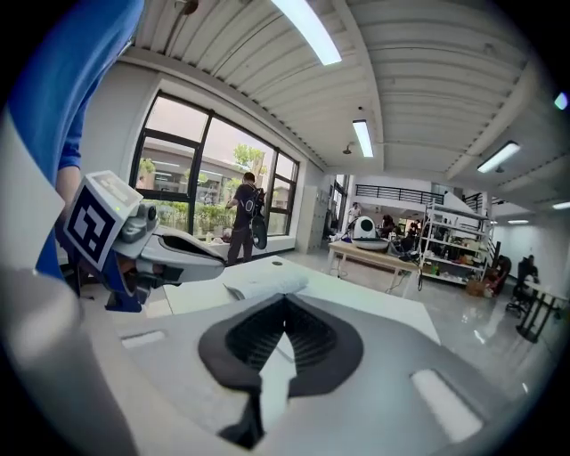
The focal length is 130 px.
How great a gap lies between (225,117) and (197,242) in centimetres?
271.0

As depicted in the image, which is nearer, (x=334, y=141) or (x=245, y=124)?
(x=245, y=124)

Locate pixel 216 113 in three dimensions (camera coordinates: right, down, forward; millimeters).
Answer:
(-1177, -1947, 1670)

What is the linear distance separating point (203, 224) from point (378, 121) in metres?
3.451

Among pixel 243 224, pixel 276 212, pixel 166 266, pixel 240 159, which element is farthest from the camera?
pixel 276 212

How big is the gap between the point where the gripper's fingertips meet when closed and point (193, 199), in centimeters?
222.7

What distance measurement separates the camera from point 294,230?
11.411 feet

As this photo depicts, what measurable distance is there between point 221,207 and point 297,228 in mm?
1906

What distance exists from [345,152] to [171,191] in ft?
12.323

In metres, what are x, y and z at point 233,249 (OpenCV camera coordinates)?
(-0.755, 0.282, 1.807)

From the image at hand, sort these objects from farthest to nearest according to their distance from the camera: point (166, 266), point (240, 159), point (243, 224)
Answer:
1. point (240, 159)
2. point (243, 224)
3. point (166, 266)

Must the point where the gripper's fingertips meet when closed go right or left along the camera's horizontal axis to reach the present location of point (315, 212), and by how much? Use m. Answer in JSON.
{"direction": "right", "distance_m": 0.696}

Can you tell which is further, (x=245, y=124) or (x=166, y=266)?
(x=245, y=124)

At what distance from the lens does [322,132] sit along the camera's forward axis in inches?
97.21

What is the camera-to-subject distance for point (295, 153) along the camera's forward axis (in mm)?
3076

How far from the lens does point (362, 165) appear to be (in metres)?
3.333

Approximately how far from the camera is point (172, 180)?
1521mm

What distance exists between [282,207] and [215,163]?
1.791m

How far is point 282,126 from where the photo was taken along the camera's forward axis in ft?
7.580

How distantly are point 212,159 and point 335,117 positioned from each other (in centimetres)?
229.6

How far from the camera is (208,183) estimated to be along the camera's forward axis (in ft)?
6.606

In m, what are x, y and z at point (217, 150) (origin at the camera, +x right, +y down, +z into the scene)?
(-1.199, -1.378, 1.963)

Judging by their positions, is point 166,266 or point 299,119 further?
point 299,119

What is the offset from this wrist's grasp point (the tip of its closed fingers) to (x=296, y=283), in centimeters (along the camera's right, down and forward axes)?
(3.5, 12.0, 30.8)

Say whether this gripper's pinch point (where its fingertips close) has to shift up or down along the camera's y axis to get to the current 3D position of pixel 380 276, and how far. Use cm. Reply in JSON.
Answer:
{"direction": "down", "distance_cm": 80.8}

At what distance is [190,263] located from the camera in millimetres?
125

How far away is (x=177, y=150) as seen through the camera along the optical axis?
57.73 inches
